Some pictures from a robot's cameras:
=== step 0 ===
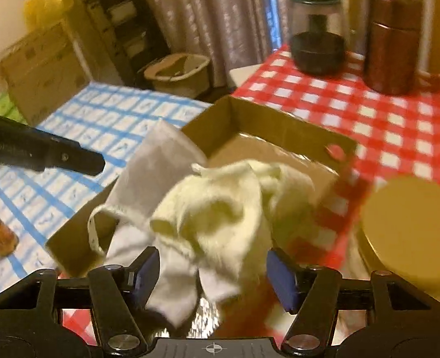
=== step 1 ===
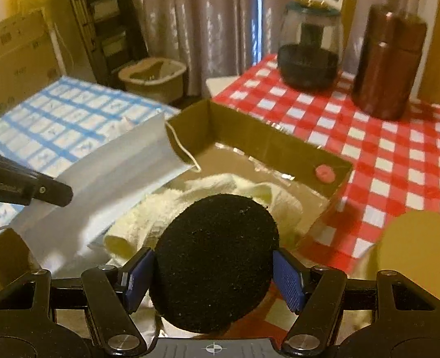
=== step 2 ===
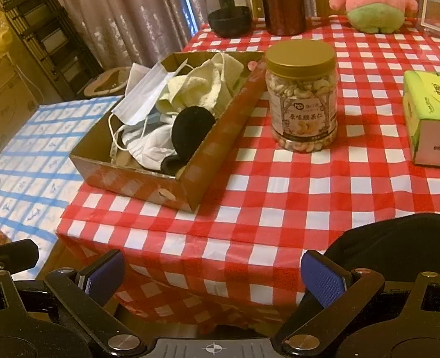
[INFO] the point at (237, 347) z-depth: 61 mm
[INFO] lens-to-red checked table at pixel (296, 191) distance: 379 mm
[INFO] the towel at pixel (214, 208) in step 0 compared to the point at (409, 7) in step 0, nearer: the towel at pixel (214, 208) in step 0
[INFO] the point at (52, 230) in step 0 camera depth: 790 mm
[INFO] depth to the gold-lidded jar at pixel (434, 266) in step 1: 136 mm
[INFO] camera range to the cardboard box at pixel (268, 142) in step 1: 372 mm
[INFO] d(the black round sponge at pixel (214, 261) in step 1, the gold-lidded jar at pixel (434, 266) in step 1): 124 mm
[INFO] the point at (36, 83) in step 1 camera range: 1247 mm
